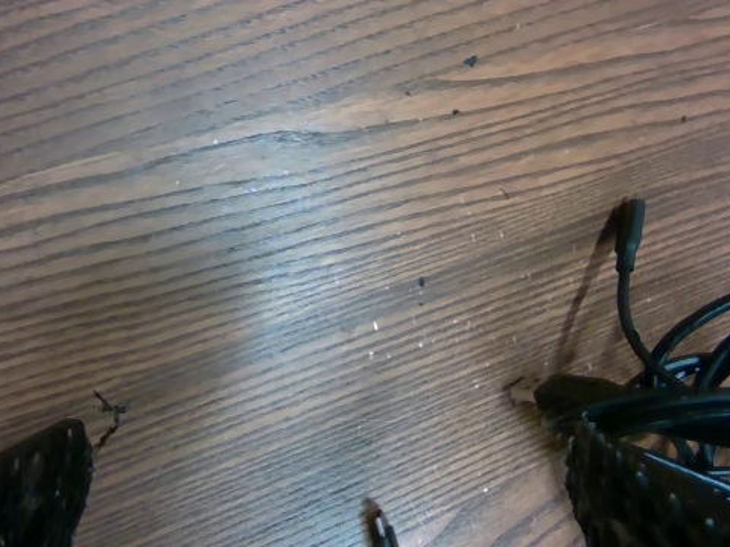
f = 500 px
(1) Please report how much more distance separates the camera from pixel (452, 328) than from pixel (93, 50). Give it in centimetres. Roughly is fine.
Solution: 4 centimeters
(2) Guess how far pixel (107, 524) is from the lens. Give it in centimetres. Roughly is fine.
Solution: 15 centimeters
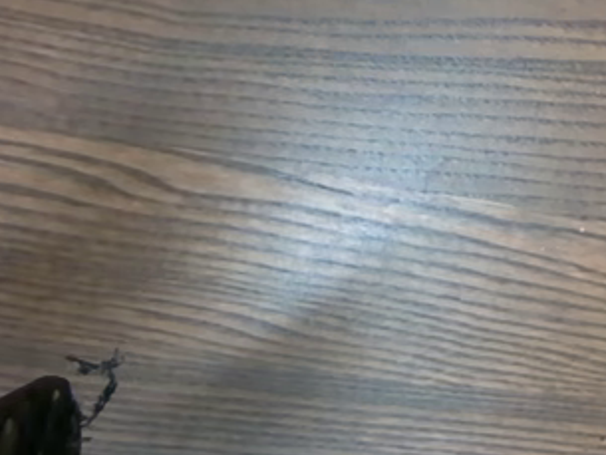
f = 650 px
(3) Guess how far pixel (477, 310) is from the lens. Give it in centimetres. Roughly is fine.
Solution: 25 centimeters
